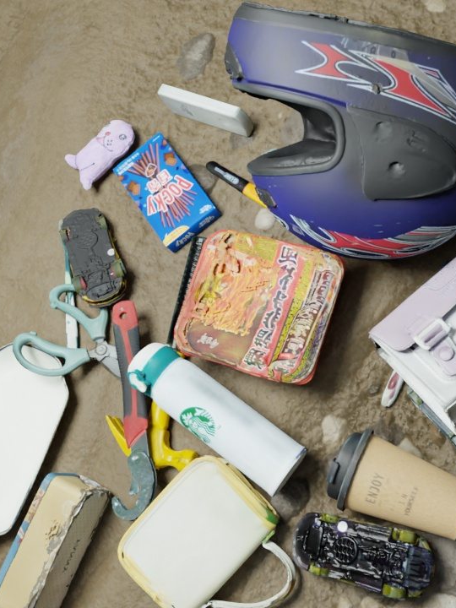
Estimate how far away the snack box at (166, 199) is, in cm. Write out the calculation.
Opposite edges: (135, 150), (197, 234)
Physical size ~ 14.1 cm
Size in pixels = sqrt((197 - 135)**2 + (234 - 150)**2) = 104 px
Focal length ~ 770 px
Distance = focal length * physical size / size in pixels = 770 * 14.1 / 104 = 104.4 cm
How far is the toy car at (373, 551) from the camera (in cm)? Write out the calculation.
Opposite edges: (292, 542), (434, 571)
Physical size ~ 15.6 cm
Size in pixels = sqrt((434 - 292)**2 + (571 - 542)**2) = 145 px
Distance = focal length * physical size / size in pixels = 770 * 15.6 / 145 = 82.8 cm
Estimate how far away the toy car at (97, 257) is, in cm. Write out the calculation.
Opposite edges: (78, 209), (108, 306)
Physical size ~ 13.7 cm
Size in pixels = sqrt((108 - 78)**2 + (306 - 209)**2) = 102 px
Distance = focal length * physical size / size in pixels = 770 * 13.7 / 102 = 103.4 cm
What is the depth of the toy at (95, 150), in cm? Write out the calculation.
Opposite edges: (73, 168), (130, 124)
Physical size ~ 10.3 cm
Size in pixels = sqrt((130 - 73)**2 + (168 - 124)**2) = 72 px
Distance = focal length * physical size / size in pixels = 770 * 10.3 / 72 = 110.2 cm
